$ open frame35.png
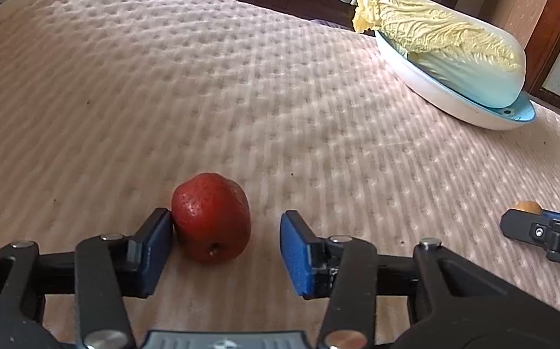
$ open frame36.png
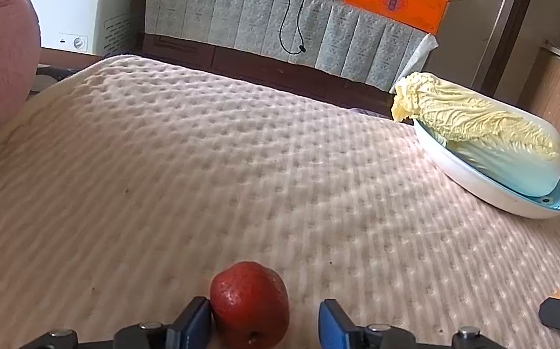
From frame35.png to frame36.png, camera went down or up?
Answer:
up
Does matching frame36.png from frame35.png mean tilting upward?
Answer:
yes
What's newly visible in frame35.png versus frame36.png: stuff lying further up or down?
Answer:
down
